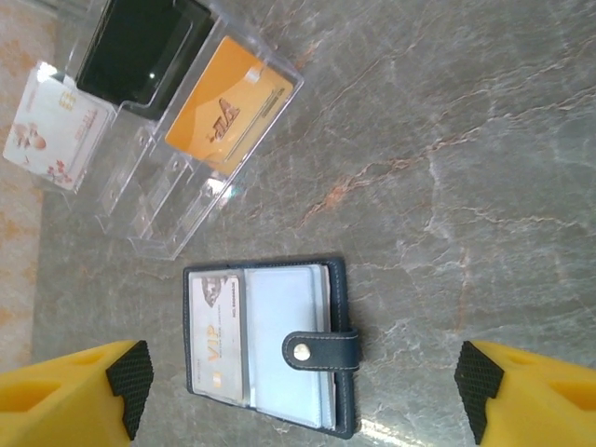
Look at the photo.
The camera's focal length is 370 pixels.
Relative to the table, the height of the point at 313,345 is 2.7 centimeters.
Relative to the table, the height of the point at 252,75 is 2.8 centimeters.
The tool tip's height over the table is 11.5 centimeters.
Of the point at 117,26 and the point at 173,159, the point at 173,159 is lower.
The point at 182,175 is 2.0 centimeters above the table.
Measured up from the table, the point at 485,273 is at 0.0 centimeters.
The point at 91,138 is 7.5 centimeters above the table.
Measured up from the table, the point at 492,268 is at 0.0 centimeters.
